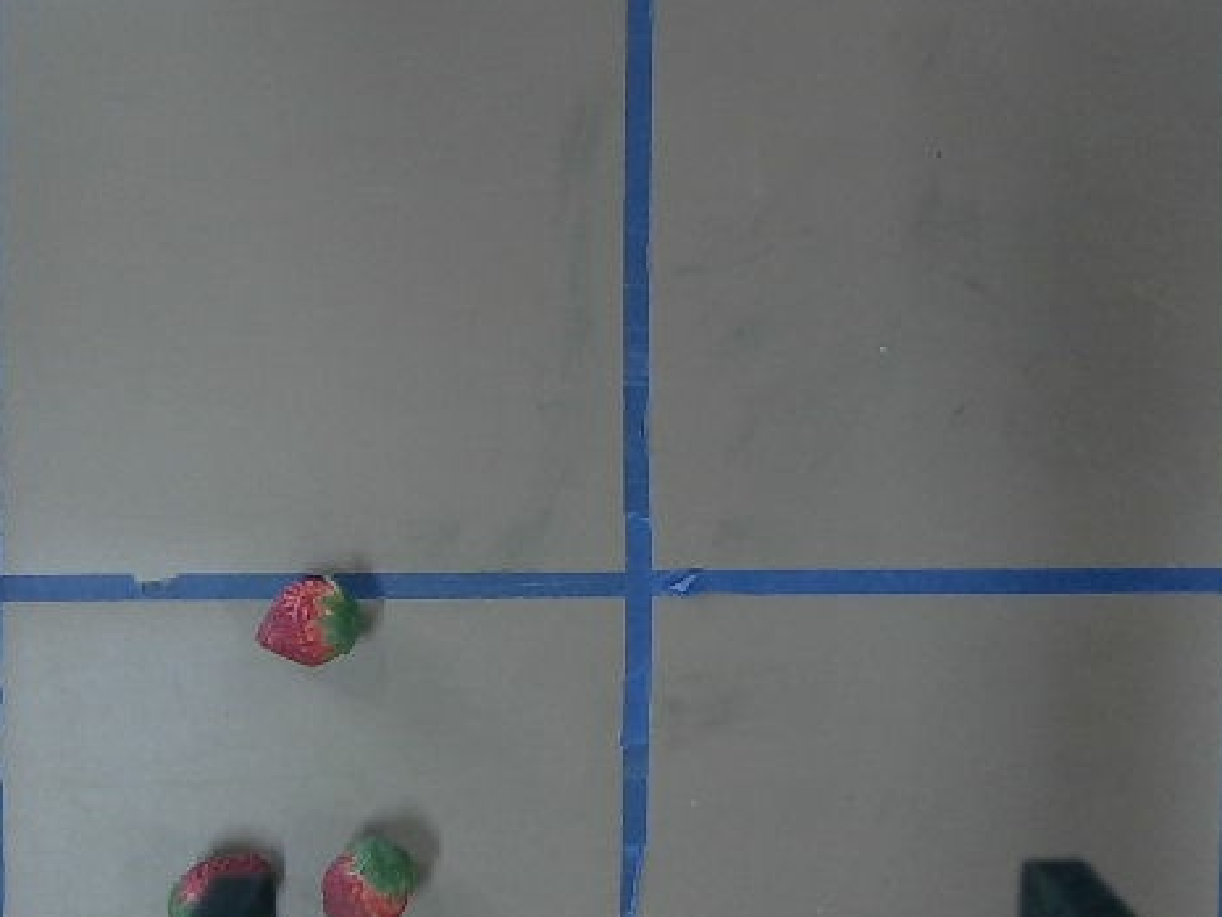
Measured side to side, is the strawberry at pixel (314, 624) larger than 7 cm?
No.
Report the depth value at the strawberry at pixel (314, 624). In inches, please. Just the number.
17.2
